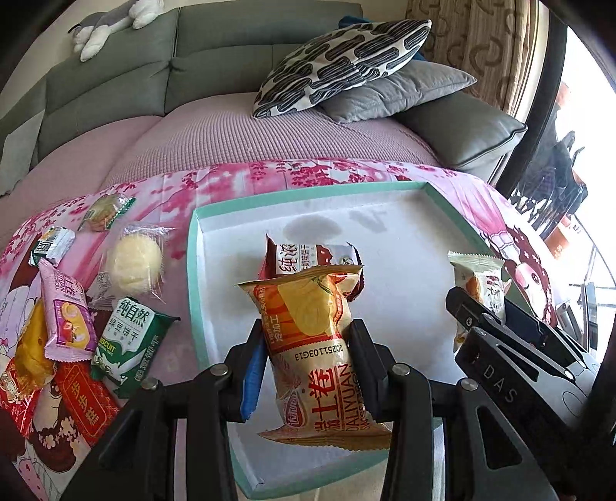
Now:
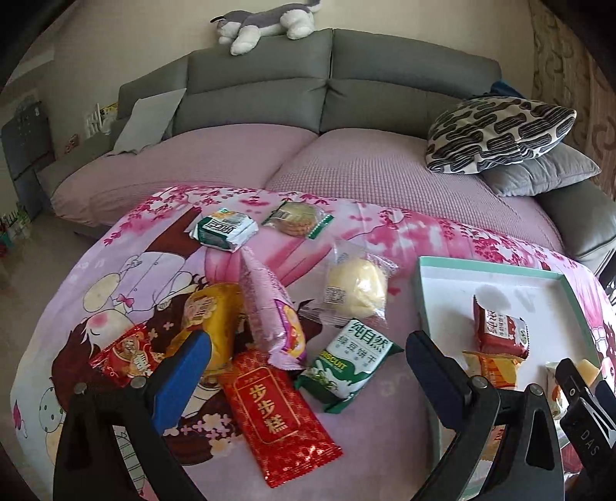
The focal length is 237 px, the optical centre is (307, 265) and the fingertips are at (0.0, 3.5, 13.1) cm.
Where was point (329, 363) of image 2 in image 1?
[104, 348]
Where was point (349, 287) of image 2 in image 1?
[111, 267]
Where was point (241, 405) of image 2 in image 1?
[71, 404]
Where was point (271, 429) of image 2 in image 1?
[91, 422]
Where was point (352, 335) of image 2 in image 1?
[119, 314]
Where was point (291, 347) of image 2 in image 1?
[68, 339]
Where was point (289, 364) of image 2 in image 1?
[76, 356]
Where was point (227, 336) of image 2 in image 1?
[41, 344]
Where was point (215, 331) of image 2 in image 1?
[32, 343]
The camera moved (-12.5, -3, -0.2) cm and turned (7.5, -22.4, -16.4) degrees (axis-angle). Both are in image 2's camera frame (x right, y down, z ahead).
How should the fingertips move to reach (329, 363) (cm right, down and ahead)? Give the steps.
Same point in image 1: (104, 348)
Lens distortion: too large to triangulate
Estimated depth ≈ 16.4 cm
Right of the camera ≈ 1.7 cm
Down from the camera ≈ 7.2 cm
From the fingertips = (right, down, depth) − fingertips = (1.7, 7.2, 16.4) − (0.0, 3.5, 13.1) = (1.7, 3.7, 3.3) cm
If I closed now, would that point be between the fingertips? no
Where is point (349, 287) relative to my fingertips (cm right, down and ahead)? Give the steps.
Same point in image 1: (111, 267)
Lens distortion: too large to triangulate
Estimated depth ≈ 19.5 cm
Right of the camera = (x − centre x) × depth / focal length = (349 − 307) × 19.5 / 237 = 3.5 cm
Down from the camera = (y − centre y) × depth / focal length = (287 − 265) × 19.5 / 237 = 1.8 cm
From the fingertips = (right, down, depth) − fingertips = (3.5, 1.8, 19.5) − (0.0, 3.5, 13.1) = (3.5, -1.7, 6.4) cm
If I closed now, would that point be between the fingertips? no
